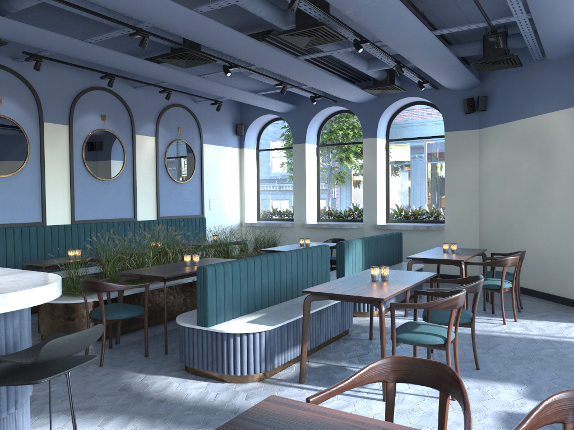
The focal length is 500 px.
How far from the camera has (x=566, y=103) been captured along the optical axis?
265 inches

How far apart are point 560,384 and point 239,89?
22.2 feet

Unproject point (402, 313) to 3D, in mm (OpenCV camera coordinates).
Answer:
(1493, 1275, 6442)

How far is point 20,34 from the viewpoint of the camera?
563cm

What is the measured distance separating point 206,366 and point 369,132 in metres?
6.71

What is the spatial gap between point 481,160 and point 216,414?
686 centimetres

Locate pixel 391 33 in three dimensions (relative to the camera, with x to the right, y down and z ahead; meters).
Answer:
(1.20, -2.08, 5.68)

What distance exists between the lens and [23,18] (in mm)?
6483

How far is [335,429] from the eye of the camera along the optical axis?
62.0 inches

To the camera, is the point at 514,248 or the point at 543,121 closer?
the point at 543,121

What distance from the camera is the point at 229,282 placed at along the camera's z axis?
4.27 metres

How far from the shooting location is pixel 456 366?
384 cm

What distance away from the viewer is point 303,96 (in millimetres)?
10489

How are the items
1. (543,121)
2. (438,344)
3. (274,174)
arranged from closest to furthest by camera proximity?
(438,344), (543,121), (274,174)

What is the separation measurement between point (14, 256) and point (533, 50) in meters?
7.69

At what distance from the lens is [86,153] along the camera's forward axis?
7943 mm

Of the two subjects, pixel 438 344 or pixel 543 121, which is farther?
pixel 543 121

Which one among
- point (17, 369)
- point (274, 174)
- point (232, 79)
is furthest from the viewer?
point (274, 174)

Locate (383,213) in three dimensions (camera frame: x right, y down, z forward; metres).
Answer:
(1.94, -0.04, 9.99)

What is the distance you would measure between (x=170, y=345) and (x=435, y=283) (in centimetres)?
275

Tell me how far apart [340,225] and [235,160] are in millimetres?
3027

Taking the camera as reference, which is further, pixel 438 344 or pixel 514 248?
pixel 514 248

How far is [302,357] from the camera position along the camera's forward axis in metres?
4.01
